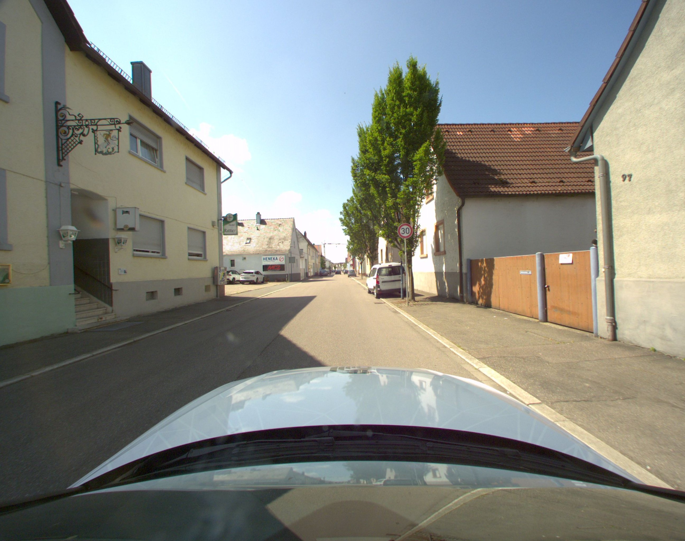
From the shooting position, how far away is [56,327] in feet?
21.9

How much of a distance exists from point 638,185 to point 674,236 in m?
0.99

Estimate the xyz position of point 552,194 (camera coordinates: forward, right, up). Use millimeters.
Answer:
(10059, 8060, 2896)

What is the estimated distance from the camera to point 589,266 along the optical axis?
16.8ft

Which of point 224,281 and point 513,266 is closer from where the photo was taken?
point 513,266

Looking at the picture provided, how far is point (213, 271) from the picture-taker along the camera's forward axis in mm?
14892

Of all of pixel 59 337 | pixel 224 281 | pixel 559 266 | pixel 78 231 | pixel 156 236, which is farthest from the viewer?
pixel 224 281

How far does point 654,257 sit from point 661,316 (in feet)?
3.00

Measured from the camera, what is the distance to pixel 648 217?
4.11 metres

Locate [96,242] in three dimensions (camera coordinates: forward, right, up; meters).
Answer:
(8.33, -8.15, 0.84)

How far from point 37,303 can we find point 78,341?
5.33ft

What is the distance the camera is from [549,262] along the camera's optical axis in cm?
623

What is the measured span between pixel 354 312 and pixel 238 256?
30.0m

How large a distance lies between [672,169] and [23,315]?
12.9 meters

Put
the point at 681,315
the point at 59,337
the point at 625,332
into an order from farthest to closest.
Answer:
the point at 59,337
the point at 625,332
the point at 681,315

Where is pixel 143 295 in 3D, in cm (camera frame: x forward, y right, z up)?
(959, -763, -100)

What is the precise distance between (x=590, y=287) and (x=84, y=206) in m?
14.0

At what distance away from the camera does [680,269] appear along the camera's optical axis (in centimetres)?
375

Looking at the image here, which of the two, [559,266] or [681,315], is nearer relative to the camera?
[681,315]

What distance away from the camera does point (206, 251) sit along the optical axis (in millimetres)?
14178

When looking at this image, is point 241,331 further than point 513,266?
No

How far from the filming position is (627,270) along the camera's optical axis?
14.6 feet

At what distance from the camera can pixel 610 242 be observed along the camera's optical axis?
4.68m
